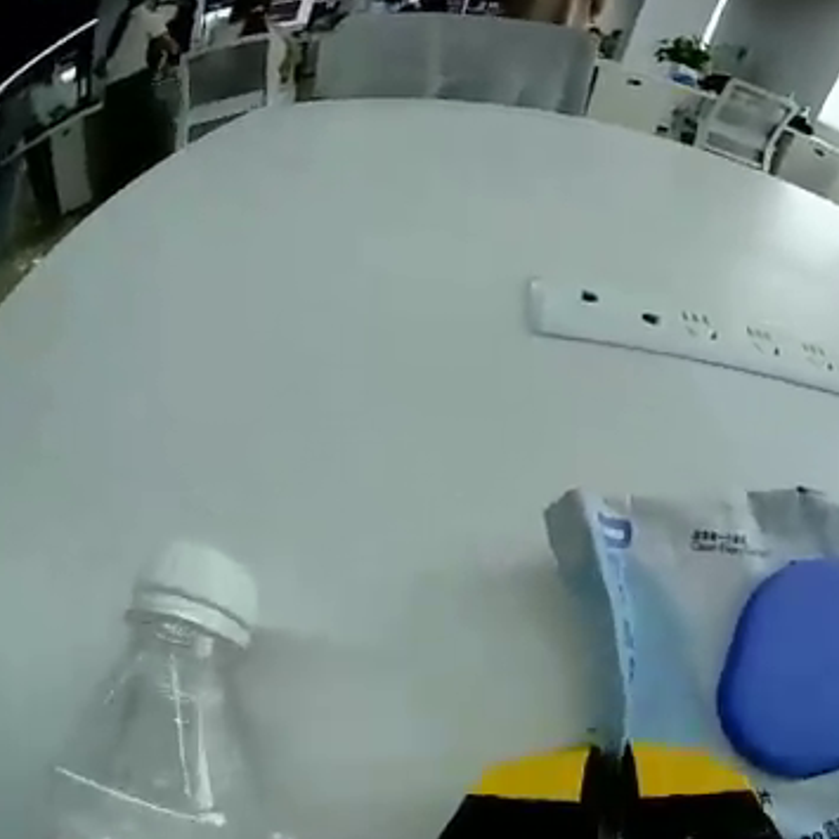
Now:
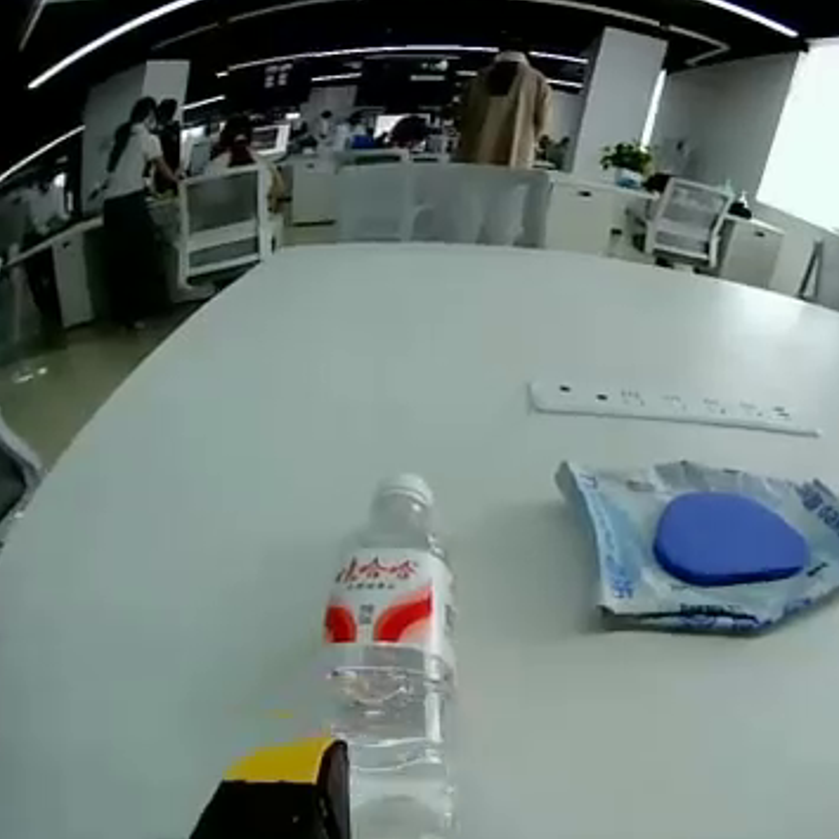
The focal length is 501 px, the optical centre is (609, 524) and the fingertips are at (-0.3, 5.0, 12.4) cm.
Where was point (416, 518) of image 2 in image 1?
[206, 673]
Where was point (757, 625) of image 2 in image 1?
out of view
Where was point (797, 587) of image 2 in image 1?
out of view
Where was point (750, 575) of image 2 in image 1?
out of view
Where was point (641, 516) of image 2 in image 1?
[705, 614]
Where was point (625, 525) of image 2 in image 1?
[669, 639]
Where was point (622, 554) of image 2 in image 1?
[650, 709]
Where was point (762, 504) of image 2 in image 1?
out of view
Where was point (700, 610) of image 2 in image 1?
out of view
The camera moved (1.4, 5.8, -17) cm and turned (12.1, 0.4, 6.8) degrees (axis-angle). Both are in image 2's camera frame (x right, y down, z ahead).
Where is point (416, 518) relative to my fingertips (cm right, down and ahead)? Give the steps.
Same point in image 1: (206, 673)
Lens distortion: too large to triangulate
Depth ≈ 23.1 cm
Right of the camera ≈ -9.4 cm
Down from the camera ≈ -0.3 cm
Offset = (right, down, depth) - fingertips = (-9.4, -0.3, 23.1) - (-0.3, 5.0, 12.4) = (-9.1, -5.3, 10.7) cm
If I closed now, would that point be between the fingertips? no
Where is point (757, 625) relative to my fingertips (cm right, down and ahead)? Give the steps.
Same point in image 1: out of view, so can't triangulate
Depth ≈ 27.1 cm
Right of the camera ≈ 8.4 cm
Down from the camera ≈ 5.7 cm
Offset = (right, down, depth) - fingertips = (8.4, 5.7, 27.1) - (-0.3, 5.0, 12.4) = (8.7, 0.7, 14.7) cm
If I closed now, would that point be between the fingertips? no
